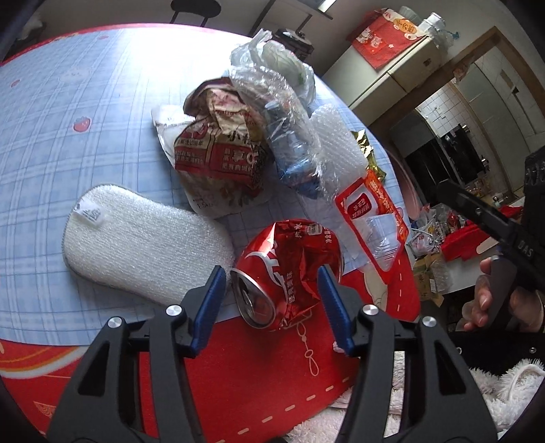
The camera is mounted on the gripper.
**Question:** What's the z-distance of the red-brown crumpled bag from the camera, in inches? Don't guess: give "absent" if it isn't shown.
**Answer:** 6.2 inches

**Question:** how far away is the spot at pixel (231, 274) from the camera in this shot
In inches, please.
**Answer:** 6.6 inches

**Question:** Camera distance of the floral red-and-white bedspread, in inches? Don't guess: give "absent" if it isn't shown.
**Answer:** absent

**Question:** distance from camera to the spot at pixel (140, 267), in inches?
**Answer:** 5.2 inches

